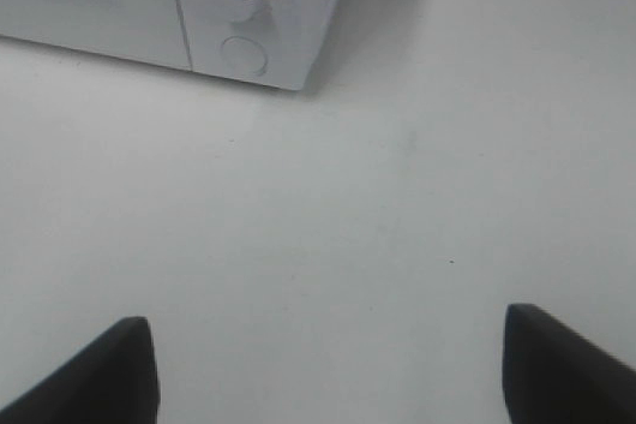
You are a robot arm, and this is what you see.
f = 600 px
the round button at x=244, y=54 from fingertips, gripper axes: Left 5.0 cm, up 1.1 cm, forward 35.5 cm.
